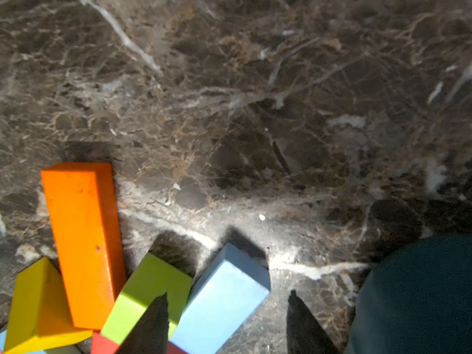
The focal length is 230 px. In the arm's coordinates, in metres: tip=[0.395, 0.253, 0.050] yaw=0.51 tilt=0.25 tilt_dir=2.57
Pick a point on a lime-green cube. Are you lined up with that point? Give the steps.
Lime-green cube: at (147, 291)
Spot straight below the gripper: (231, 274)
Gap right in the image ≈ -0.041 m
Gap up in the image ≈ -0.008 m
Image right, in the arm's axes = (cos(yaw), sin(yaw)) = (cos(0.51), sin(0.51)) = (0.873, 0.488)
Image up, in the arm's axes = (-sin(yaw), cos(yaw)) = (-0.488, 0.873)
Move = gap right · image right + gap up · image up = -0.041 · (0.873, 0.488) + (-0.008) · (-0.488, 0.873) = (-0.032, -0.027) m
New position = tip + move = (0.395, 0.253) + (-0.032, -0.027) = (0.363, 0.226) m
Length of the move = √((-0.032)² + (-0.027)²) = 0.042 m
Lined up (within 0.02 m)? 0.042 ≥ 0.02, so no
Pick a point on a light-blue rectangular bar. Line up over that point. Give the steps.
Light-blue rectangular bar: at (221, 315)
Spot straight below the gripper: (231, 274)
Gap right in the image ≈ -0.006 m
Gap up in the image ≈ -0.024 m
Image right, in the arm's axes = (cos(yaw), sin(yaw)) = (cos(0.51), sin(0.51)) = (0.873, 0.488)
Image up, in the arm's axes = (-sin(yaw), cos(yaw)) = (-0.488, 0.873)
Move = gap right · image right + gap up · image up = -0.006 · (0.873, 0.488) + (-0.024) · (-0.488, 0.873) = (0.006, -0.024) m
New position = tip + move = (0.395, 0.253) + (0.006, -0.024) = (0.401, 0.229) m
Length of the move = √(0.006² + (-0.024)²) = 0.025 m
Already lined up (within 0.02 m)? 0.025 ≥ 0.02, so no
